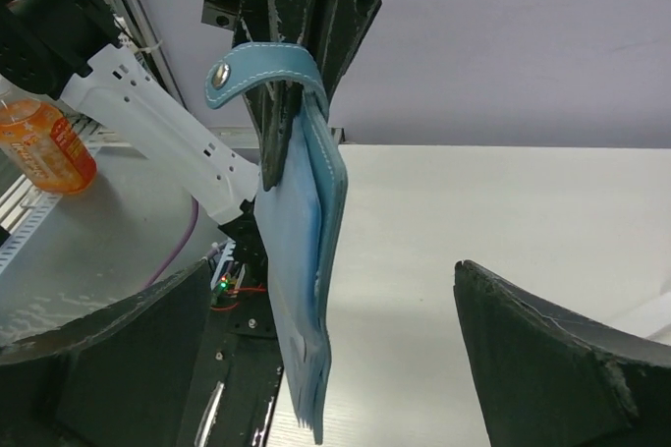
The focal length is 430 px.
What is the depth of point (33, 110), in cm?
64.0
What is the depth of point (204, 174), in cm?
43.2
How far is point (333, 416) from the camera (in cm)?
44.6
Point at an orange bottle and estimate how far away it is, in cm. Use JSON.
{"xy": [32, 135], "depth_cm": 63.4}
